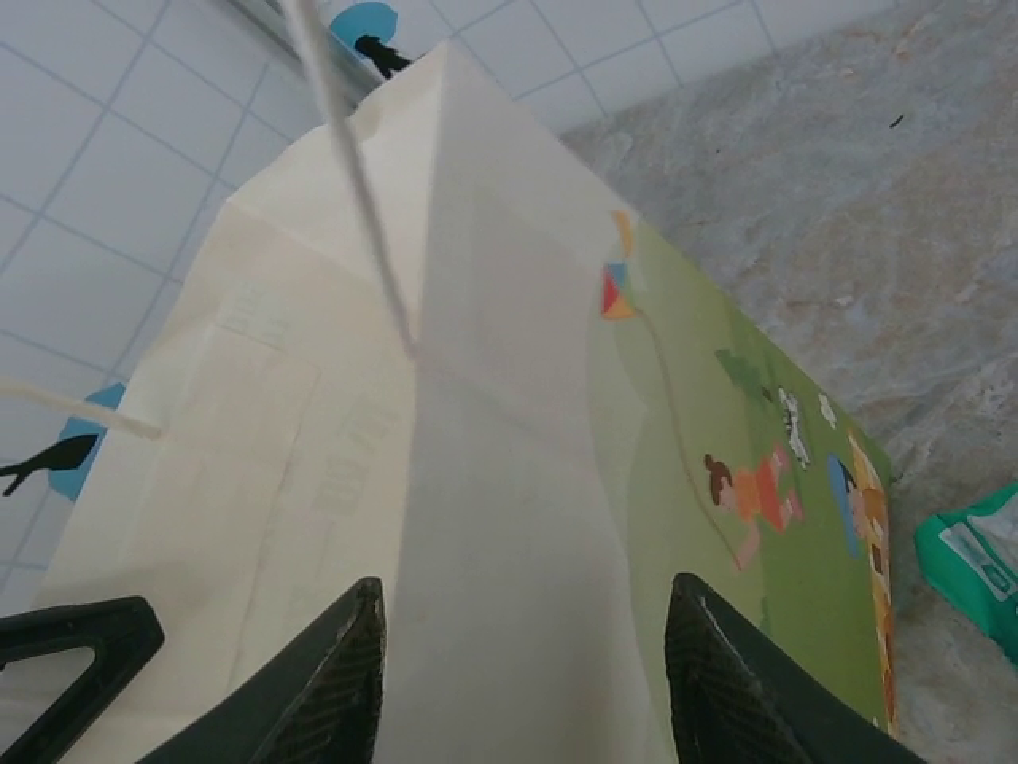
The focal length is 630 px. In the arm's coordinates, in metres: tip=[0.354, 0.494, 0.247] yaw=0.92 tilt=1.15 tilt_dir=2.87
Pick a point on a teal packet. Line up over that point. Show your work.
Teal packet: at (972, 557)
Where the gripper would land: (899, 707)
Offset right in the picture ≈ 0.044 m
Offset up in the picture ≈ 0.046 m
Picture right, in the arm's axes = (cos(yaw), sin(yaw)) = (cos(0.92), sin(0.92)) = (0.606, 0.796)
Picture up, in the arm's axes = (-sin(yaw), cos(yaw)) = (-0.796, 0.606)
Move = offset right × picture right + offset up × picture up = 0.044 × (0.606, 0.796) + 0.046 × (-0.796, 0.606) = (-0.010, 0.063) m
Goal = tip + move = (0.354, 0.494) + (-0.010, 0.063) = (0.344, 0.557) m
Length of the move = √((-0.010)² + 0.063²) = 0.064 m
Already lined up (within 0.02 m)? 0.064 ≥ 0.02, so no
